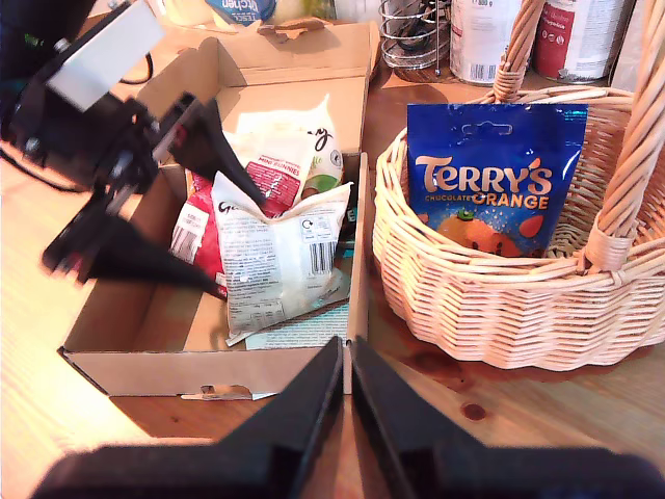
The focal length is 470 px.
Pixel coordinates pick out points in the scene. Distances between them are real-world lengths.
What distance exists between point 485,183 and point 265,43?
18.04 inches

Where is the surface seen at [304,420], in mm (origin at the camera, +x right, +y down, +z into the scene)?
(-6, 31, 85)

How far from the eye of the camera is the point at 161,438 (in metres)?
0.332

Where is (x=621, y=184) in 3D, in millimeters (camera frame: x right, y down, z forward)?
(119, -28, 199)

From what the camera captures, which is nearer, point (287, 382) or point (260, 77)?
point (287, 382)

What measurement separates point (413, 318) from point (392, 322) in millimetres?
47

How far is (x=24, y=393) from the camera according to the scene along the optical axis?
37.1 cm

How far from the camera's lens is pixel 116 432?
339 mm

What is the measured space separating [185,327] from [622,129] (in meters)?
0.367

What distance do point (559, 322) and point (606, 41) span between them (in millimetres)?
412

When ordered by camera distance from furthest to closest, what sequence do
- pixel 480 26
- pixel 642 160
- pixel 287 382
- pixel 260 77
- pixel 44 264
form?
pixel 260 77 > pixel 480 26 > pixel 287 382 > pixel 44 264 > pixel 642 160

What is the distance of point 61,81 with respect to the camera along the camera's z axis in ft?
0.801

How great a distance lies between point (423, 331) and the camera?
328mm

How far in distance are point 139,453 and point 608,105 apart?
36.9cm

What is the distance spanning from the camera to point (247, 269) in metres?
0.353

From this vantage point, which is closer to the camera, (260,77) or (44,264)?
(44,264)

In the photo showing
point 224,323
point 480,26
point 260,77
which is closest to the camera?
point 224,323

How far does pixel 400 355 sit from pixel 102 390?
0.730 ft

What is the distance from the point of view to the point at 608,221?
21.3 cm

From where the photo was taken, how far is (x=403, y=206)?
28.8 centimetres

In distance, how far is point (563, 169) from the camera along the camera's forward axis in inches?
11.61

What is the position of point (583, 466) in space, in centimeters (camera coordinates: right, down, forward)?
(2.8, 2.4, 5.4)

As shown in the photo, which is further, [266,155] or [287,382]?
[266,155]
